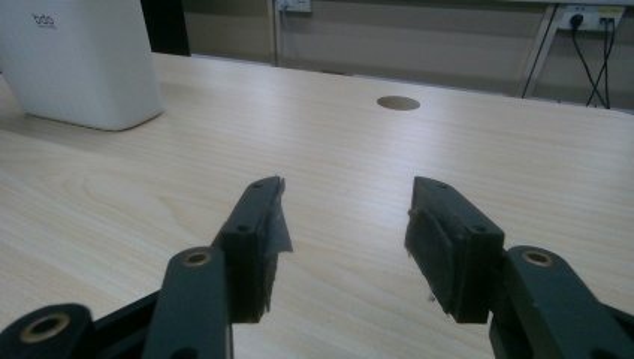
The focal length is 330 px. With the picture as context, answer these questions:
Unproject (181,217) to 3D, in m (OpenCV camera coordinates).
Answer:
(-0.085, 0.024, 0.205)

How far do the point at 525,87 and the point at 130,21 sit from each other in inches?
59.78

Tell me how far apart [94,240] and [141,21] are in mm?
206

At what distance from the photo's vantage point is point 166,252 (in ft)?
0.589

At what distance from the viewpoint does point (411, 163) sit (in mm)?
266

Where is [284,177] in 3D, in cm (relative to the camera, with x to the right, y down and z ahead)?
(-2.4, -0.2, 24.5)

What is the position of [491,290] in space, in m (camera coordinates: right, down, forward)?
(0.040, 0.025, 0.073)

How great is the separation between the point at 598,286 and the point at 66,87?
1.359ft

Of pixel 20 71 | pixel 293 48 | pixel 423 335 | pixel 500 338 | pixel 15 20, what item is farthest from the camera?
pixel 293 48

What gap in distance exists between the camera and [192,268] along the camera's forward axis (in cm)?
6.5

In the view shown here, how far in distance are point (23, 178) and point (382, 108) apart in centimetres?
32.9

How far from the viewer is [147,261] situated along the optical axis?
0.571ft

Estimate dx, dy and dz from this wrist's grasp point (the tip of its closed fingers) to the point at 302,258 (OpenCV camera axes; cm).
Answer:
(-1.6, 3.7, 6.6)

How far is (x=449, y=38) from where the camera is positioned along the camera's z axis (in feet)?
4.497

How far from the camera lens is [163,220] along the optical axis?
20.2 centimetres

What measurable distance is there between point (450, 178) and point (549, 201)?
66 millimetres

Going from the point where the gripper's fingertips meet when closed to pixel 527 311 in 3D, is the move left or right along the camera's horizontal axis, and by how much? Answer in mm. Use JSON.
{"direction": "right", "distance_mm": 29}

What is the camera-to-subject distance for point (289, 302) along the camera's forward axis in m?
0.154

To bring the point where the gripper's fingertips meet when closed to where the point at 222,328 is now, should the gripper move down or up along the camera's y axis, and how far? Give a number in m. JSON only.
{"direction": "down", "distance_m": 0.017}

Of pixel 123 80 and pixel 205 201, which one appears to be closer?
pixel 205 201

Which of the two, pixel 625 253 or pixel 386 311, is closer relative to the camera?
pixel 386 311

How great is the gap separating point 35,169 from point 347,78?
36.3cm

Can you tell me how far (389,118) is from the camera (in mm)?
345

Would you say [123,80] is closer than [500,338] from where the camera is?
No

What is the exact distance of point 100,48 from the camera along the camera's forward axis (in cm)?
26.8

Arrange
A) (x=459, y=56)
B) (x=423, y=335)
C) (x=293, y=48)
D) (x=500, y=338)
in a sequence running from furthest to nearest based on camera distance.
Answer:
(x=293, y=48), (x=459, y=56), (x=423, y=335), (x=500, y=338)

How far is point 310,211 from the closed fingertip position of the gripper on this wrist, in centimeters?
10.1
